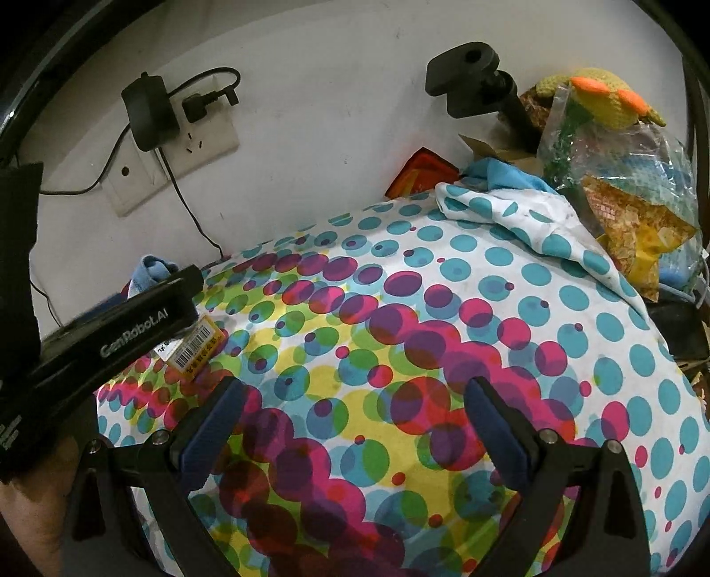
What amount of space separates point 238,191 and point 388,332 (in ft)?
0.71

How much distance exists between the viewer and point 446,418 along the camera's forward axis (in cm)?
12.3

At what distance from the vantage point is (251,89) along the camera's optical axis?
19.0 centimetres

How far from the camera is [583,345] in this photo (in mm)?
121

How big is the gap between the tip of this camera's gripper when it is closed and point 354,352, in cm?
3.7

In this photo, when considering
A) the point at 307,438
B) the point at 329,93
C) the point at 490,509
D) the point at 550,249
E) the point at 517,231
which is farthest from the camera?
the point at 329,93

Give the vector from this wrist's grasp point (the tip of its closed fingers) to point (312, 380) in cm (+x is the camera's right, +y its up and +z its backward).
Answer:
(-2.7, -1.1, -3.1)

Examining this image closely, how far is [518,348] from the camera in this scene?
0.448 ft

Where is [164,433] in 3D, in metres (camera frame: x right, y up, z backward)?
(-0.061, -0.042, -0.064)

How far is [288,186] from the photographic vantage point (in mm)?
269

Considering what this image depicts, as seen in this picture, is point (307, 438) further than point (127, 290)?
No

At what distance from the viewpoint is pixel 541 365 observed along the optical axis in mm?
124

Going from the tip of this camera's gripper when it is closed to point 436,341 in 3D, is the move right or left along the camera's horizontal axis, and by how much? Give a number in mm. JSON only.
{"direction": "right", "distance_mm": 48}

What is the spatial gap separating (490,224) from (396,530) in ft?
0.80

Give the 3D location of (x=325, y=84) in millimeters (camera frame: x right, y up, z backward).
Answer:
(-28, 212, -205)

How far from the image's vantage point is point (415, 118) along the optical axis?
0.24m

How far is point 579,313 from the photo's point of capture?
0.447ft

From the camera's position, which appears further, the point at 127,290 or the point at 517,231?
the point at 127,290

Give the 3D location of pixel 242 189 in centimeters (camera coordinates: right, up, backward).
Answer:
(-11.9, 11.9, -25.7)

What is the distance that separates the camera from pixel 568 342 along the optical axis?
0.13 m

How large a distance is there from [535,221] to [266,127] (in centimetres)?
25.7

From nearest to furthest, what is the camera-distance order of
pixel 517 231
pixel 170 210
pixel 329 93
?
1. pixel 517 231
2. pixel 329 93
3. pixel 170 210

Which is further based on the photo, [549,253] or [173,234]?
[173,234]

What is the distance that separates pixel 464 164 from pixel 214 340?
0.34 m

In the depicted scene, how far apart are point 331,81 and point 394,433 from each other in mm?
295

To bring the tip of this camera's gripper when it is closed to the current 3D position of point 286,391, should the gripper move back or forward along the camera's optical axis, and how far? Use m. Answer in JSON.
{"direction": "forward", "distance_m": 0.029}

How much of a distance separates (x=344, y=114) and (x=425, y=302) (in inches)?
8.08
